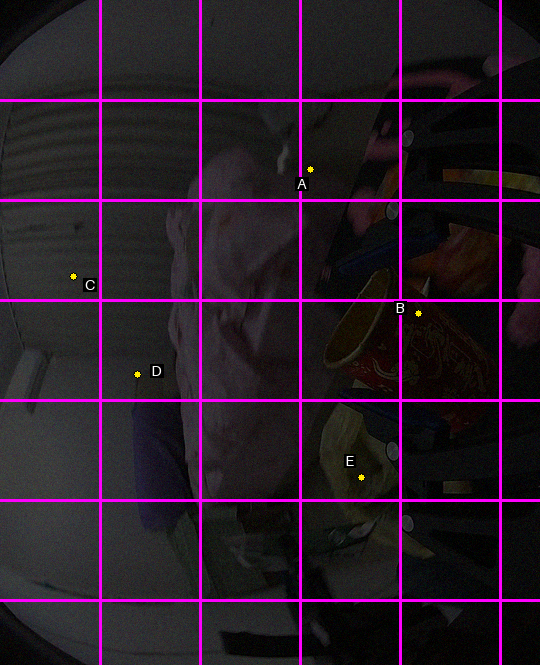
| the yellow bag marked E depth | 15 in |
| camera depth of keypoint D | 93 in |
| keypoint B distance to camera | 4 in |
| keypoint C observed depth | 71 in |
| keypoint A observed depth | 57 in |
